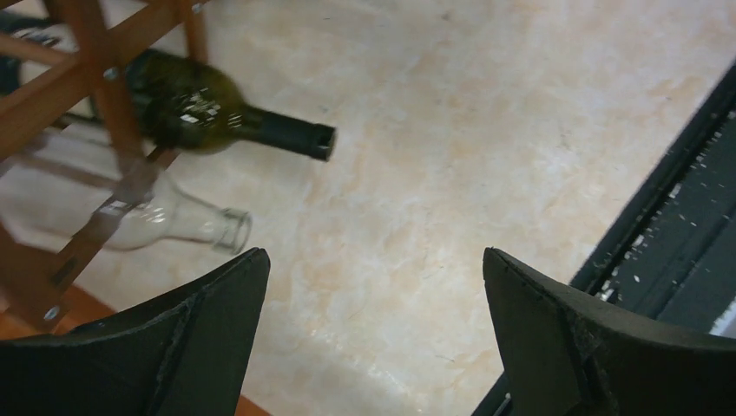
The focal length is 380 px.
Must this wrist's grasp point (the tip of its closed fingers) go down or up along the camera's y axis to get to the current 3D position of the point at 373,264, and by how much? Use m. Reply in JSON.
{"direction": "down", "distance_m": 0.039}

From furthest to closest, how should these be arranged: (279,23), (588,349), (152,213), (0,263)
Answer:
(279,23), (152,213), (0,263), (588,349)

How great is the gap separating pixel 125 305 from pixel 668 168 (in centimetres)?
58.3

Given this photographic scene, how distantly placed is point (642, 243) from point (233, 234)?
0.398 metres

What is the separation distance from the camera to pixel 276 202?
0.384 meters

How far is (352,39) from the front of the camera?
0.377m

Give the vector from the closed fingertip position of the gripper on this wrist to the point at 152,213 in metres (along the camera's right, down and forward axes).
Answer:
(-0.139, -0.016, 0.084)

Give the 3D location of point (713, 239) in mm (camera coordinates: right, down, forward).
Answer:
(348, 33, 381)

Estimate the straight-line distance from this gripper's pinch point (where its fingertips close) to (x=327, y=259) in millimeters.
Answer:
244

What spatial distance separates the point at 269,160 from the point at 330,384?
24.2 cm

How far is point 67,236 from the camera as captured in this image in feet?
0.829

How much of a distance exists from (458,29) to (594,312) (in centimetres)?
35.9

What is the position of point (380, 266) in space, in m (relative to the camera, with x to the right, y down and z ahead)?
(0.007, 0.060, 0.387)

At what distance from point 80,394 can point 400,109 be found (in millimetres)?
356

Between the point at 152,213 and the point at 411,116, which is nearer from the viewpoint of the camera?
the point at 152,213

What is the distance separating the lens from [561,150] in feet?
1.255

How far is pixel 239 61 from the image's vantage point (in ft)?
1.238

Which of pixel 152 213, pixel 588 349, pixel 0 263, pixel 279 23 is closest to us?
pixel 588 349

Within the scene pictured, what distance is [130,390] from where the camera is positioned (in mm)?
64

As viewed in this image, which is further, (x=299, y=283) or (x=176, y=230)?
(x=299, y=283)

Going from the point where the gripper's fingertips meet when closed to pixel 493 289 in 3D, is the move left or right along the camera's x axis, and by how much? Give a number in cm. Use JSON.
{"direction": "right", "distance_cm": 4.4}

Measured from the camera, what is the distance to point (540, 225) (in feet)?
1.266

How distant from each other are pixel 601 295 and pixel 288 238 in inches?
13.02

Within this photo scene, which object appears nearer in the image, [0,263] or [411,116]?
[0,263]

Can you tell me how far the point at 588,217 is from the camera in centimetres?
38.6

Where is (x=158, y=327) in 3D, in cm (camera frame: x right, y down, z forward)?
(-4.2, 2.3, 7.3)

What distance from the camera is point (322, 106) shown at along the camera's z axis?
0.380m
